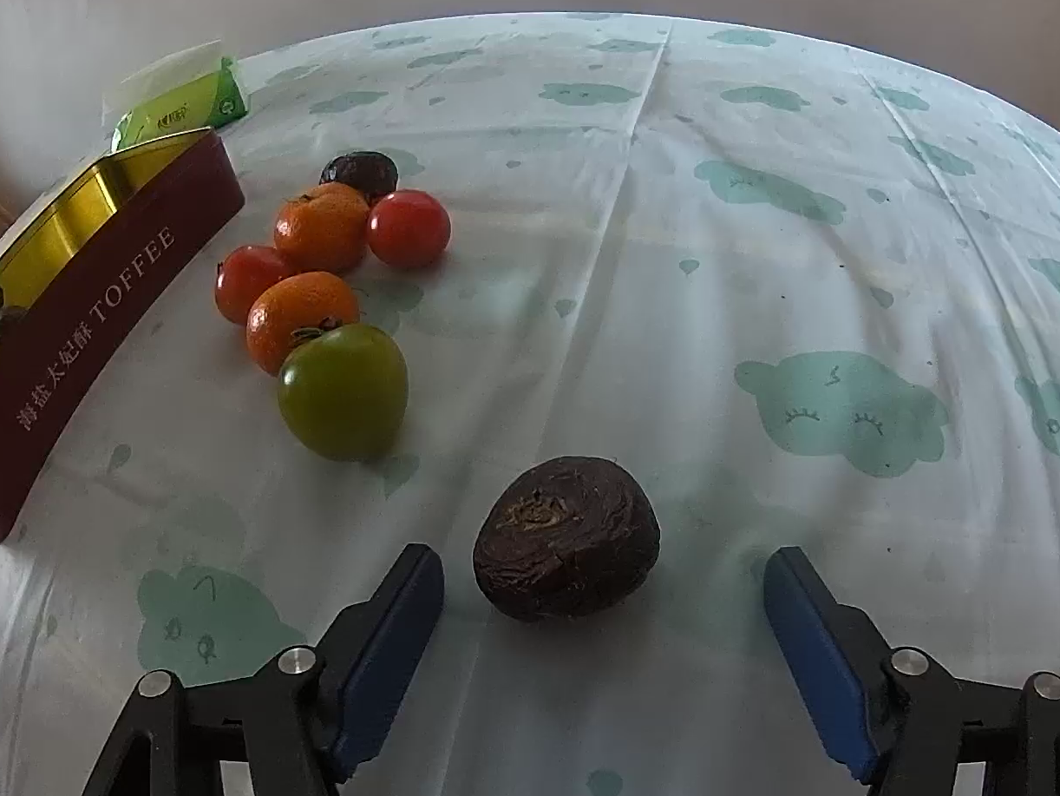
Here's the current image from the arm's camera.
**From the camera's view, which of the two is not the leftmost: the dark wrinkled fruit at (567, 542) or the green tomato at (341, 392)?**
the dark wrinkled fruit

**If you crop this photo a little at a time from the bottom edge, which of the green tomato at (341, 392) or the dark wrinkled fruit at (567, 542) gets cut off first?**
the dark wrinkled fruit

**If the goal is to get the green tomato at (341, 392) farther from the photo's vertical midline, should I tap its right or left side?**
right

